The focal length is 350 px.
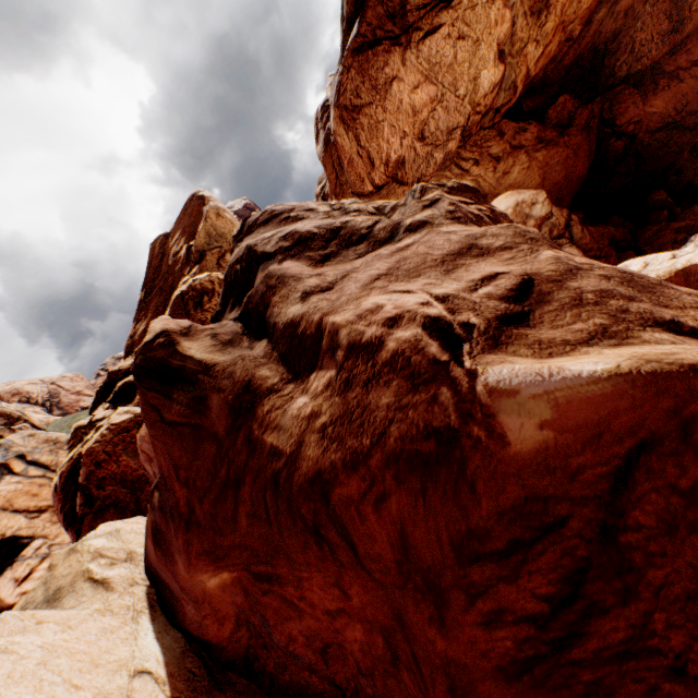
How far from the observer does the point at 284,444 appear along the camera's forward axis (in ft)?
21.4

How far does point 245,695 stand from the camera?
9.22 m

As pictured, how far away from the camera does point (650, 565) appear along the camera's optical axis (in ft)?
13.0

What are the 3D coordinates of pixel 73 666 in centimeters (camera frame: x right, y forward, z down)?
(-610, 773, 704)

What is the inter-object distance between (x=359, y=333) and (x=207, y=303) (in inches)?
702

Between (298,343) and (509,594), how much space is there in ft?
18.0

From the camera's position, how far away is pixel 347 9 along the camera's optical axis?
27.1m

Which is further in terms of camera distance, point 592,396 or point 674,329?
point 674,329

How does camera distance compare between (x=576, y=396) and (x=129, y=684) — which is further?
(x=129, y=684)

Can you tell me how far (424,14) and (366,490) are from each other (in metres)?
30.1

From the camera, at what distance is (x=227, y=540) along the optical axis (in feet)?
25.8

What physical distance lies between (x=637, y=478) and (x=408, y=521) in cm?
292

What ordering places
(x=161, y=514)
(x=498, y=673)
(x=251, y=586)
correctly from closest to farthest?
1. (x=498, y=673)
2. (x=251, y=586)
3. (x=161, y=514)

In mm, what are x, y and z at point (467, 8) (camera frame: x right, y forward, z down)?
(7189, 21203, -20706)

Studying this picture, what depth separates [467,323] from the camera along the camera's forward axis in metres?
5.55

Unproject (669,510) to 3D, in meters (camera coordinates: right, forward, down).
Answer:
(3.72, 4.05, 1.88)

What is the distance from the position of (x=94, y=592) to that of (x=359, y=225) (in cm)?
1381

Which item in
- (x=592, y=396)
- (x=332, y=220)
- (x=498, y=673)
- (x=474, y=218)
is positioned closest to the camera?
(x=592, y=396)

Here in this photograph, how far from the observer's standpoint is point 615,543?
4.02m

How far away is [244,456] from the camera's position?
24.4 feet

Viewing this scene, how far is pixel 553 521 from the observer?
4.23 m

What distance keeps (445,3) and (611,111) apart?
1857 cm
